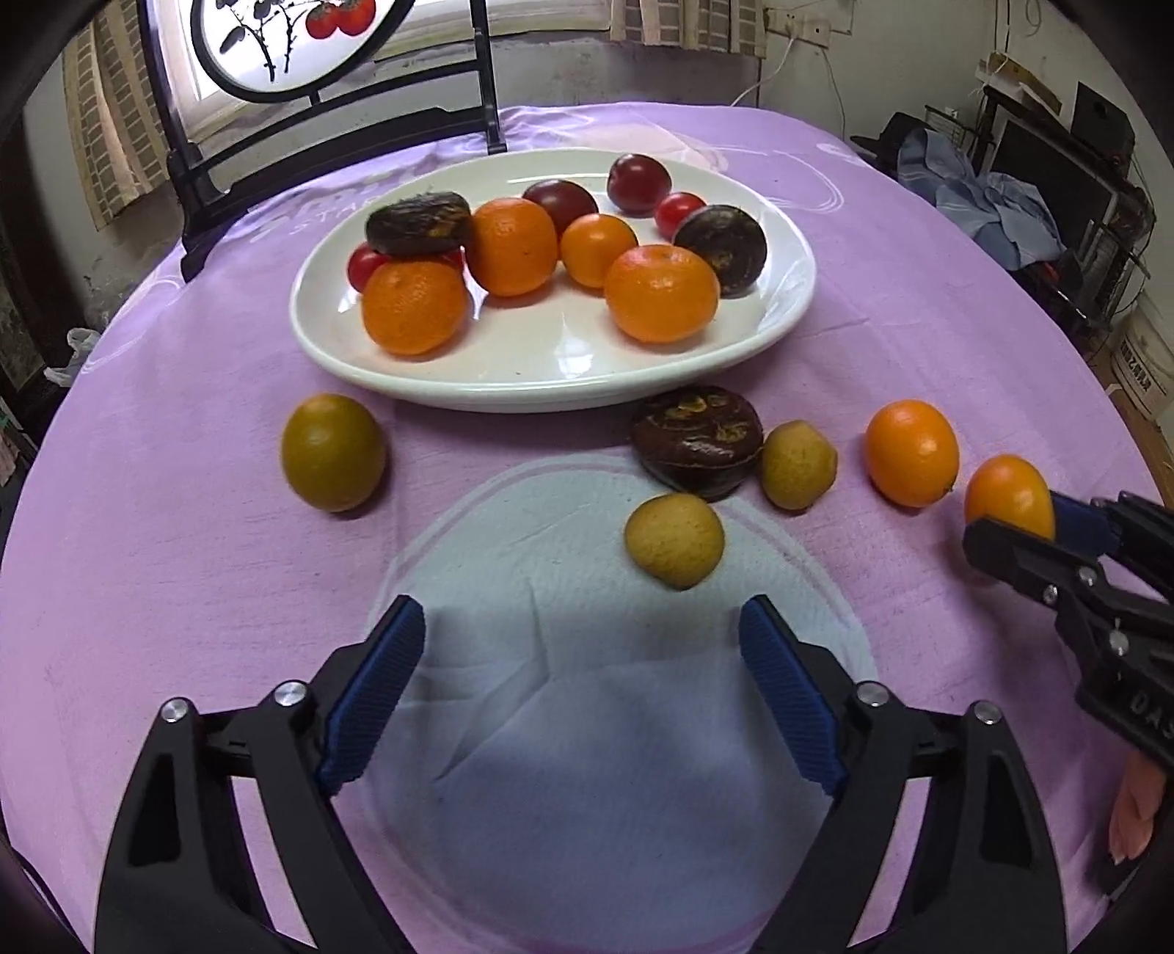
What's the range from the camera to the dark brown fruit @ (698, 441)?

roughly 129 mm

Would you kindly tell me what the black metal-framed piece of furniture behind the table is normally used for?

It is a chair, which is normally used for sitting on.

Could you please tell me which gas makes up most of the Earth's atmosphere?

Nitrogen gas.

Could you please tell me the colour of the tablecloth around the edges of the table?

The tablecloth is light purple around the edges.

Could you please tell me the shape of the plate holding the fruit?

It is oval.

